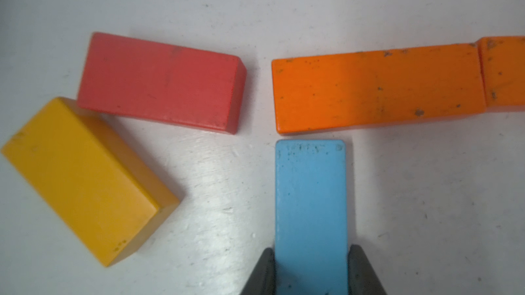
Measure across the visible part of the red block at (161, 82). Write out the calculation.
Actual span ≈ 3.0 cm
Edge pixels: (155, 121), (169, 44)
Apparent span = √((169 − 155)² + (121 − 44)²) = 78 px
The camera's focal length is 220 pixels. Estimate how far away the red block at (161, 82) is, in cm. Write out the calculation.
Distance from the camera = focal length × actual span / apparent span = 220 × 3.0 / 78 = 8.5 cm
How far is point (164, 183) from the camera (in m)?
0.097
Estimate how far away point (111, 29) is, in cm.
10.4
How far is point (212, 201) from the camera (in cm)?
9.7
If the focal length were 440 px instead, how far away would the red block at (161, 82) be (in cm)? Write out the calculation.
Distance from the camera = focal length × actual span / apparent span = 440 × 3.0 / 78 = 16.9 cm
